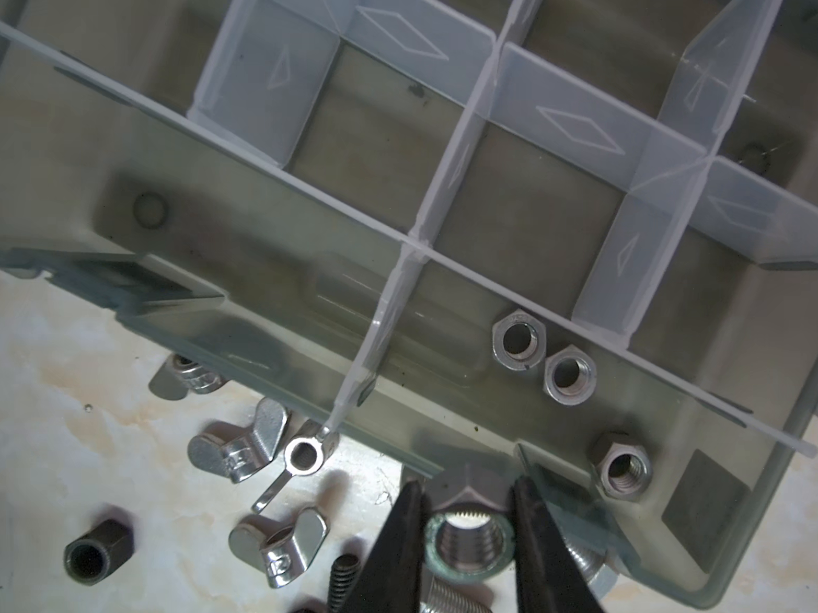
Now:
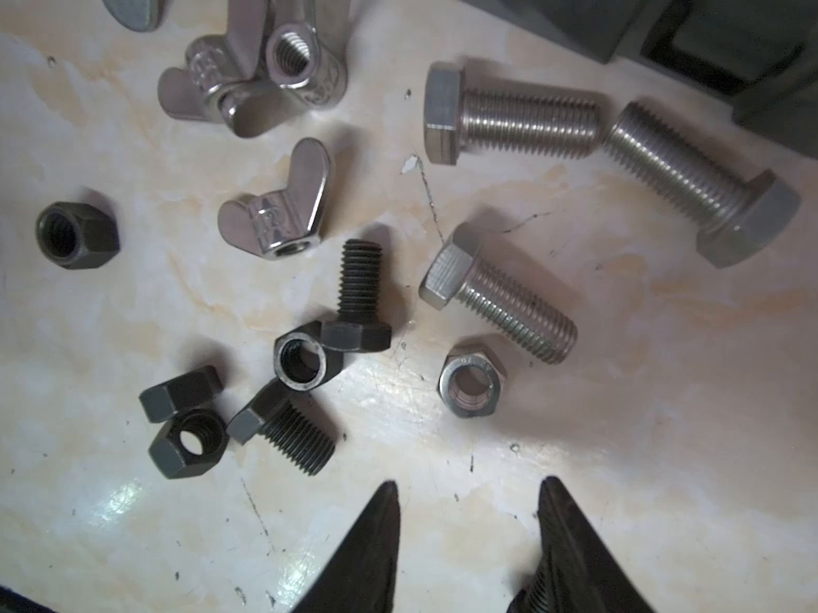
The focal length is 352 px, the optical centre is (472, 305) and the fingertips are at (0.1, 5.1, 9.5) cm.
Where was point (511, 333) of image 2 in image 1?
out of view
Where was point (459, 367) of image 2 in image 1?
out of view
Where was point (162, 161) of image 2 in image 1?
[182, 487]
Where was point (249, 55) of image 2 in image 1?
[269, 447]
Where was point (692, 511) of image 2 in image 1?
out of view
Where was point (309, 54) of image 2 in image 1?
[316, 456]
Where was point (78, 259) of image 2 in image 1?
[102, 577]
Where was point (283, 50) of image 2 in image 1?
[297, 457]
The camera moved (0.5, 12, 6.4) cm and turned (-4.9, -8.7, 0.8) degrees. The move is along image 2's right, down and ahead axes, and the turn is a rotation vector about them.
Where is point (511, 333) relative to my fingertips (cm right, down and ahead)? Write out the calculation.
Same point in image 1: out of view, so can't triangulate
Depth by eye ~ 11.2 cm
Right of the camera = (x - centre x) * depth / focal length = (511 - 472) * 11.2 / 352 = 1.2 cm
Down from the camera = (y - centre y) * depth / focal length = (333 - 305) * 11.2 / 352 = 0.9 cm
Offset = (right, down, depth) - fingertips = (1.2, 0.9, 11.2) - (0.1, 5.1, 9.5) = (1.1, -4.2, 1.7) cm
Is that point where the fingertips would close? no
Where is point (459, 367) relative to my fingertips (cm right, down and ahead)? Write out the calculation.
Same point in image 1: out of view, so can't triangulate
Depth by eye ~ 11.9 cm
Right of the camera = (x - centre x) * depth / focal length = (459 - 472) * 11.9 / 352 = -0.4 cm
Down from the camera = (y - centre y) * depth / focal length = (367 - 305) * 11.9 / 352 = 2.1 cm
Offset = (right, down, depth) - fingertips = (-0.4, 2.1, 11.9) - (0.1, 5.1, 9.5) = (-0.5, -3.0, 2.4) cm
Is that point where the fingertips would close? no
